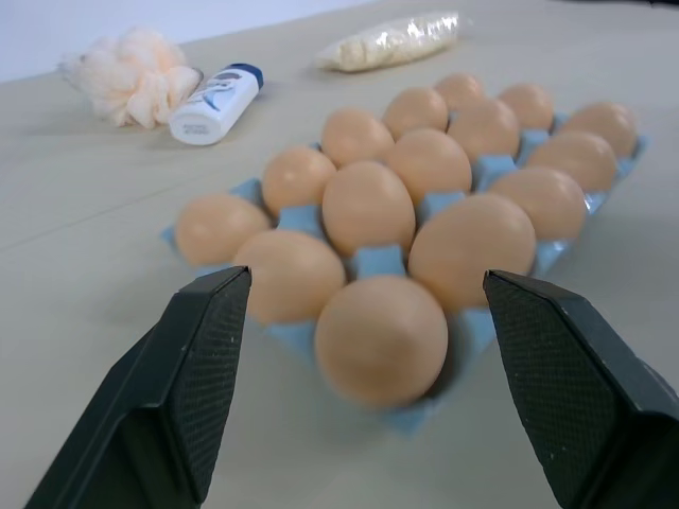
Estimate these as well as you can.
Tell me whether the egg carton located at (373, 261) is closer to the camera than the spot at (438, 47). Yes or no?

yes

Judging from the image, how far is the spot at (378, 191) from the egg carton located at (373, 261) in cm?

about 3.2 centimeters

Estimate the camera's range to the spot at (602, 481). Report lengths in cm.

about 6.3 centimeters

Kindly provide the distance between the spot at (454, 309) and the spot at (503, 340). Report lengths in cm.

about 4.3 centimeters

Tell me if the spot at (503, 340) is nearer to the camera than 4 centimeters. Yes or no?

no

